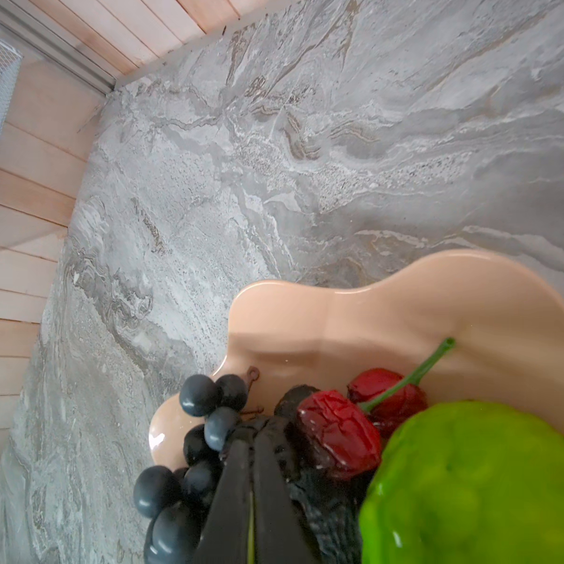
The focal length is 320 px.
Among the bright green knobbly round fruit at (x=490, y=483) and the wrinkled red cherries at (x=337, y=433), the end effector's fingertips are closer to the wrinkled red cherries.
In the camera picture, the jaws need to travel toward the black bumpy fruit at (x=327, y=510) by going down.
To line the gripper up with the black bumpy fruit at (x=327, y=510), it needs to move 0.03 m to the right.
